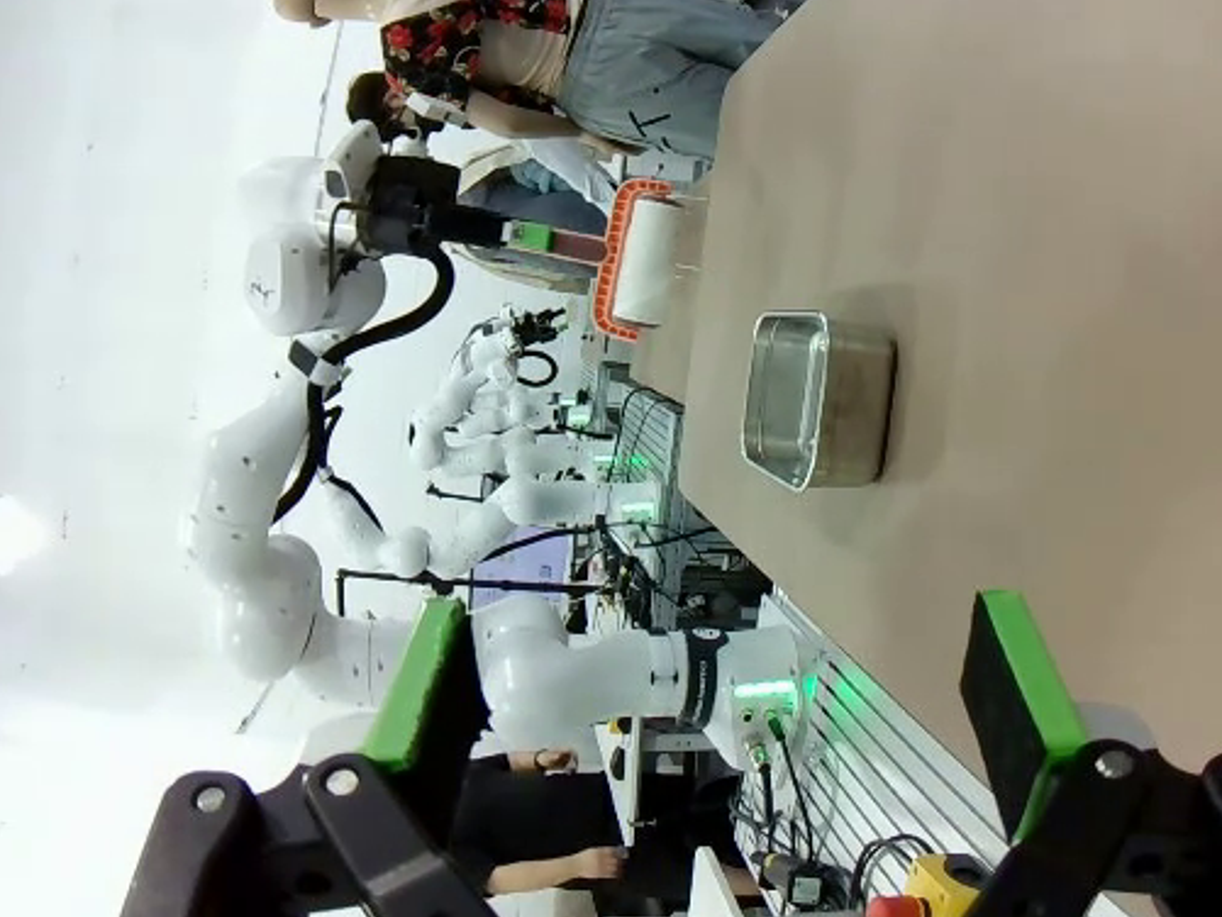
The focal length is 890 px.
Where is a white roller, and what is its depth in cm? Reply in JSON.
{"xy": [645, 284], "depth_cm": 71.8}
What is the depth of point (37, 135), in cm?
397.6
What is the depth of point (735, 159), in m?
1.120
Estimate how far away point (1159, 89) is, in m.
0.361
